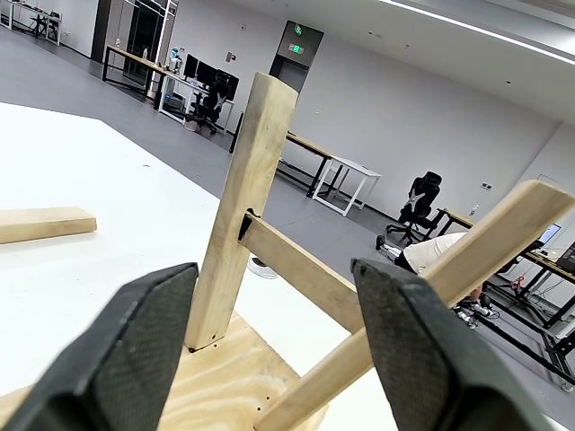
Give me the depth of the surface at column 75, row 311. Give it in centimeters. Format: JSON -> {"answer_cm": 23.3}
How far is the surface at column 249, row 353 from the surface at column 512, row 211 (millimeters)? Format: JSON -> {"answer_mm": 210}
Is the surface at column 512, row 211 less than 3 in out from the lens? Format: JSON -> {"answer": false}
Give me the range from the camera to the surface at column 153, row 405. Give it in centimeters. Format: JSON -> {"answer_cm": 6.9}
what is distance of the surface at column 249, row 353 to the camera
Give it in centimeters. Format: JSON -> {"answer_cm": 23.8}
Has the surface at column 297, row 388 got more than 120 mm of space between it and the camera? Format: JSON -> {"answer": true}
